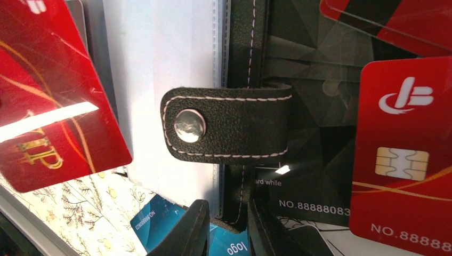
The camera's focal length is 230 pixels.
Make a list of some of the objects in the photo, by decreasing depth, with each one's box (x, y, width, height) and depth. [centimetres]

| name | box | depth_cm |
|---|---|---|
| blue plastic card | [131, 195, 119, 61] | 13.5 |
| red plastic card | [0, 0, 131, 192] | 9.2 |
| black plastic card | [255, 0, 162, 226] | 6.7 |
| red plastic card | [350, 57, 102, 198] | 6.3 |
| red plastic card | [320, 0, 132, 57] | 5.4 |

